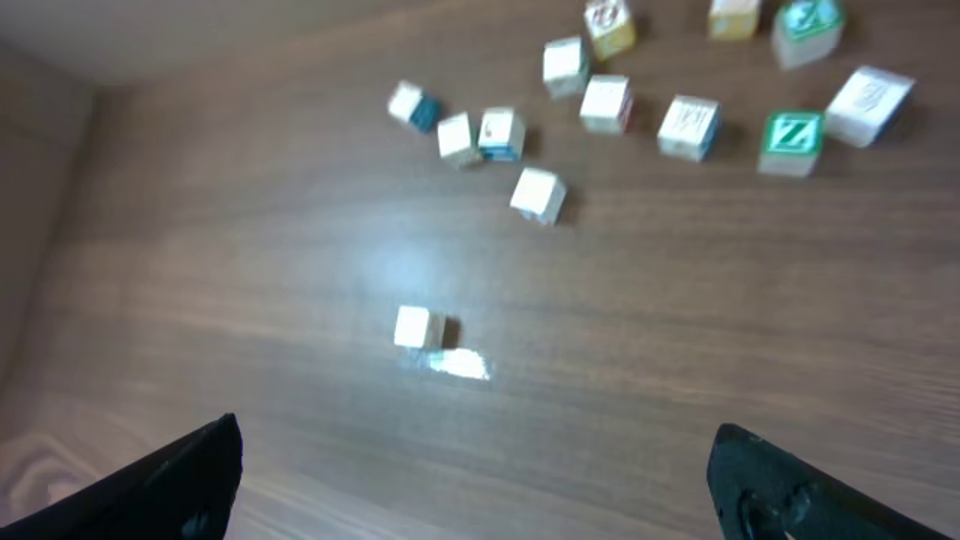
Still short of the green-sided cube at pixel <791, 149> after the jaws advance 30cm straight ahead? no
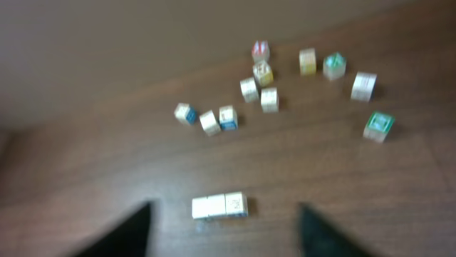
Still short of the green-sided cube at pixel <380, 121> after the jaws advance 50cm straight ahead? no
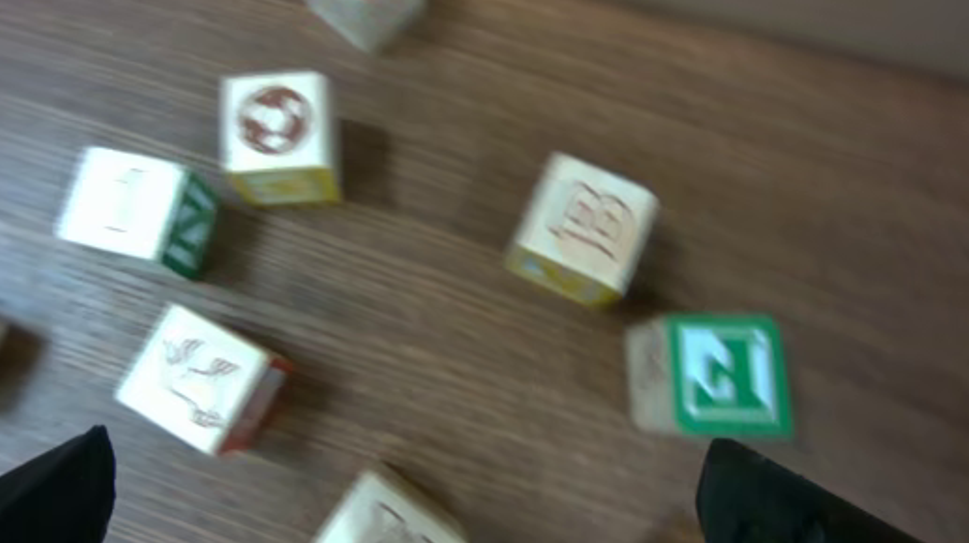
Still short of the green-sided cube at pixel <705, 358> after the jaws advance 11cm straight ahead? no
